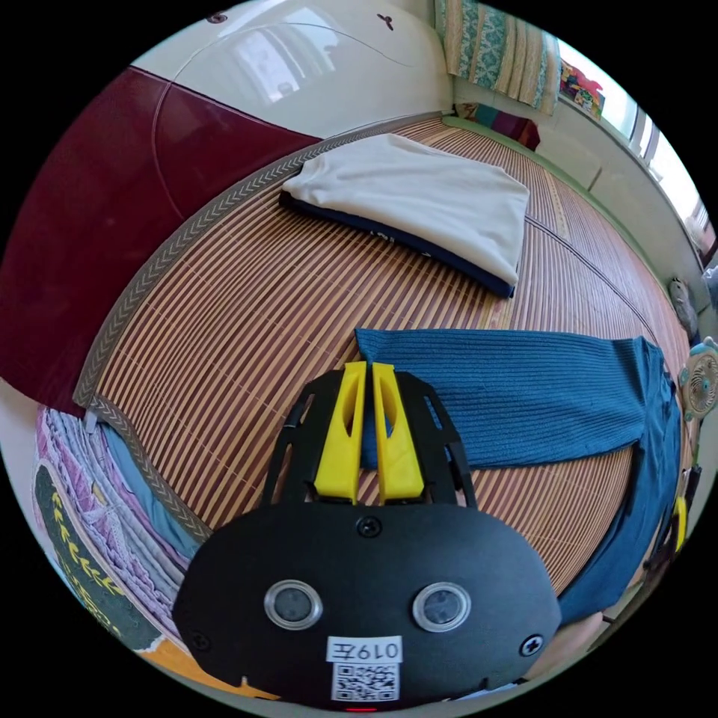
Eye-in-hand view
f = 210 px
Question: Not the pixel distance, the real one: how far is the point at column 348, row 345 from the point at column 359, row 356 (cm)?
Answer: 1.6 centimeters

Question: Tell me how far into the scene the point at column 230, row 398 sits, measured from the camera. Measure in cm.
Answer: 18.7 centimeters

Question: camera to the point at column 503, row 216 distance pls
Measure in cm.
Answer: 22.1 centimeters

